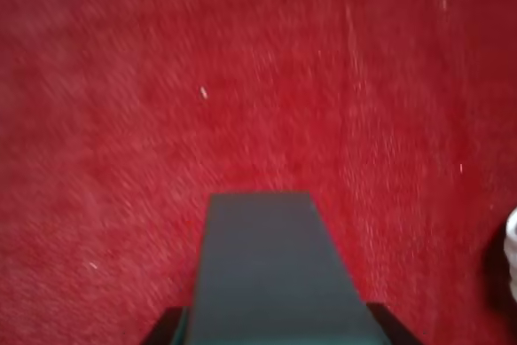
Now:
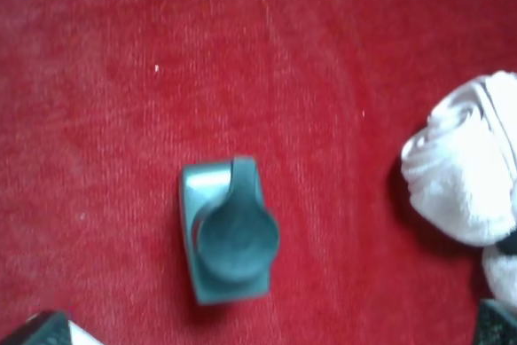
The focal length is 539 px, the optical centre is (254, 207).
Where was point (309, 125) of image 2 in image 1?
[388, 178]
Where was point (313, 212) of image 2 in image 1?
[381, 287]
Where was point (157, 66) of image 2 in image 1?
[204, 90]
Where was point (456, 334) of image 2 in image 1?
out of view
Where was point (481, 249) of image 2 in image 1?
out of view
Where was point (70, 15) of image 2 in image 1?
[104, 19]
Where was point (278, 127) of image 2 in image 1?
[347, 177]
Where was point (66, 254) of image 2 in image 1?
[72, 310]
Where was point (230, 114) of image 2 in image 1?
[288, 156]
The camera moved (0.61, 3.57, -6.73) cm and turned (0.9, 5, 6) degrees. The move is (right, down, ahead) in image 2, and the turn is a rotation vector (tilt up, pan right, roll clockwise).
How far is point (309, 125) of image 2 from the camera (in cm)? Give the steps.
Same point in image 1: (388, 178)
Lens distortion: small
Corrected for the turn = (388, 178) rotated by (-0.9, -5, -6) degrees = (336, 176)
Shift in y = 176 − 125 = 51 px
Pixels from centre = 176 − 207 = -31 px
Depth = (focal length × move down − pixels from centre × move ahead) ÷ shift = (539 × 3.57 − (-31) × (-6.73)) ÷ 51 = (1924.23 − 208.63) ÷ 51 = 1715.6 ÷ 51 = 33.6 cm
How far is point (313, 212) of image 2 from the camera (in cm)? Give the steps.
Same point in image 1: (381, 287)
Lens distortion: small
Corrected for the turn = (381, 287) rotated by (-0.9, -5, -6) degrees = (340, 283)
Shift in y = 283 − 212 = 71 px
Pixels from centre = 283 − 207 = 76 px
Depth = (focal length × move down − pixels from centre × move ahead) ÷ shift = (539 × 3.57 − 76 × (-6.73)) ÷ 71 = (1924.23 − (-511.48)) ÷ 71 = 2435.71 ÷ 71 = 34.3 cm
